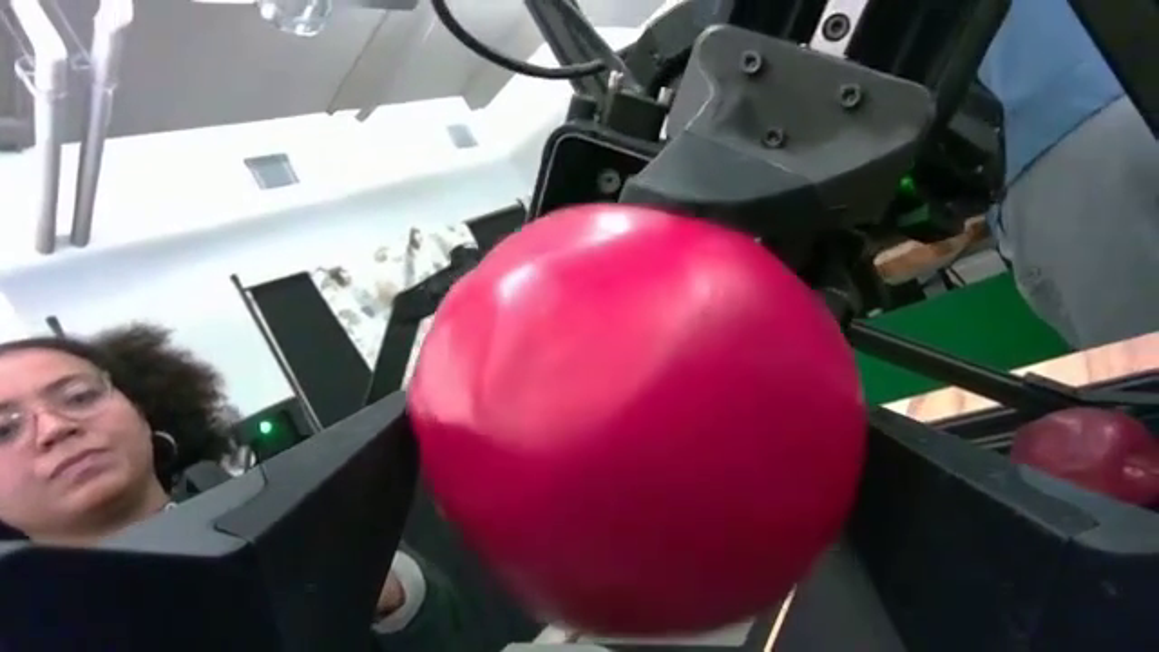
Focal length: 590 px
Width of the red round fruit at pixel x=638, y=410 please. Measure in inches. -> 2.6in
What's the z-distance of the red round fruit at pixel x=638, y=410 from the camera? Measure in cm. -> 7.8cm
